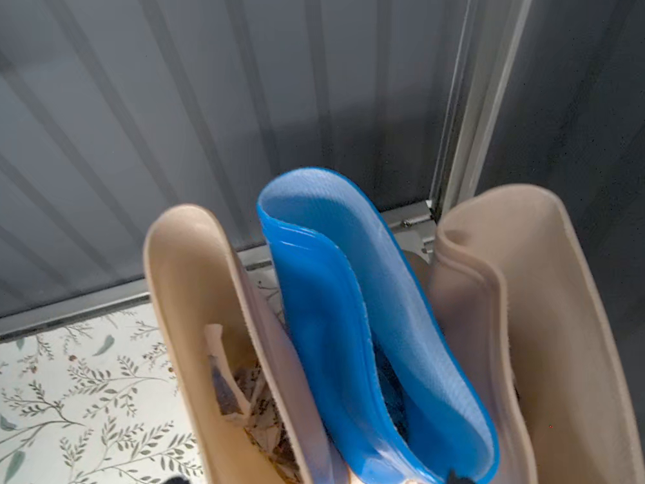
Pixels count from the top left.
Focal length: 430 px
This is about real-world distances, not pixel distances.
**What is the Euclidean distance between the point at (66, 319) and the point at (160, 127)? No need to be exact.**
28 cm

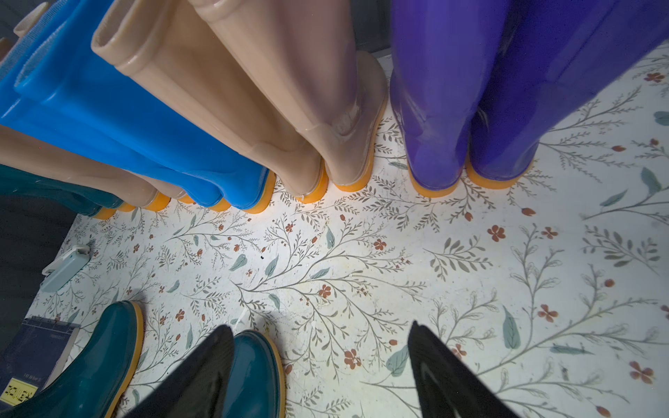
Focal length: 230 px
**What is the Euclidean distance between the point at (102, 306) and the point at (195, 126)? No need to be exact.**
42 cm

